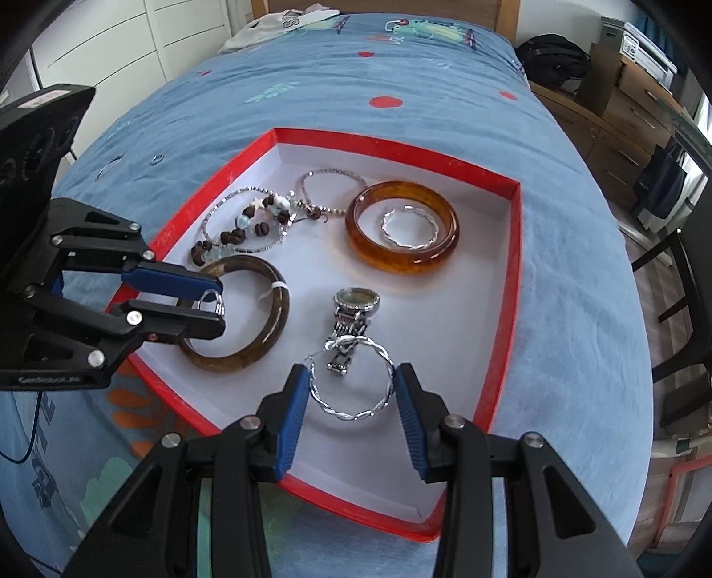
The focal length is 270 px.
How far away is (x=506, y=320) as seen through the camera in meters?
0.105

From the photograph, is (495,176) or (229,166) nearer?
(495,176)

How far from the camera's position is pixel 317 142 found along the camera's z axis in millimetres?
193

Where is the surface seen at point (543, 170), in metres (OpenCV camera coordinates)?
(0.201, -0.136, 0.211)

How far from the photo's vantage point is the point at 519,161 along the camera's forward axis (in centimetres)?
21.4

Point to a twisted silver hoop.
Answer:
(351, 383)

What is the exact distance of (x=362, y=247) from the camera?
0.523 feet

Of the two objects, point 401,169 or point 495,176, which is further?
point 401,169

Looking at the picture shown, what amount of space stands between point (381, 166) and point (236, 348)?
161 millimetres

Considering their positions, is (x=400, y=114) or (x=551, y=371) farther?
(x=400, y=114)

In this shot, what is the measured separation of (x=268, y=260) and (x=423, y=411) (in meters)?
0.130

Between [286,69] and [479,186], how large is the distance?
1.734 ft

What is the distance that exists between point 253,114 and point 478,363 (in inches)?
14.90

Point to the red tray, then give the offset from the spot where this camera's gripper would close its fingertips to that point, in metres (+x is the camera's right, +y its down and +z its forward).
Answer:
[511, 284], offset (0.074, -0.043, -0.017)

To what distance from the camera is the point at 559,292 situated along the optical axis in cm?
14.2

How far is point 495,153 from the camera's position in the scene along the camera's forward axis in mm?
217

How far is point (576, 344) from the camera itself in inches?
4.89

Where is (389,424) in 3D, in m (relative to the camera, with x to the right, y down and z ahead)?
(0.017, 0.058, 0.117)

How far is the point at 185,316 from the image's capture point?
112mm
